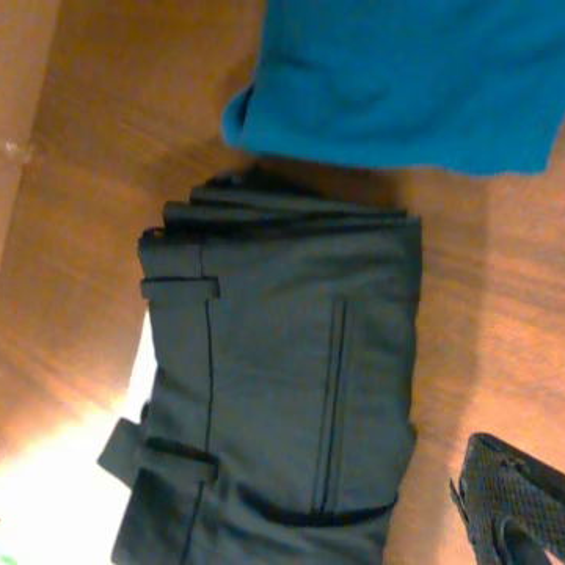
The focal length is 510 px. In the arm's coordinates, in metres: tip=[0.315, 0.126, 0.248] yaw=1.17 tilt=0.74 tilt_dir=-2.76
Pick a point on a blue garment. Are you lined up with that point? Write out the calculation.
Blue garment: pixel (422, 79)
Going straight down, the gripper lands at: (445, 356)
Error right in the picture ≈ -0.004 m
Error up in the picture ≈ 0.156 m
Picture right, in the arm's axes = (cos(yaw), sin(yaw)) = (cos(1.17), sin(1.17)) = (0.390, 0.921)
Picture up, in the arm's axes = (-sin(yaw), cos(yaw)) = (-0.921, 0.390)
Move = error right × picture right + error up × picture up = -0.004 × (0.390, 0.921) + 0.156 × (-0.921, 0.390) = (-0.145, 0.057) m
Goal = tip + move = (0.315, 0.126) + (-0.145, 0.057) = (0.170, 0.183) m
Length of the move = √((-0.145)² + 0.057²) = 0.156 m
Lined up (within 0.02 m)? 0.156 ≥ 0.02, so no
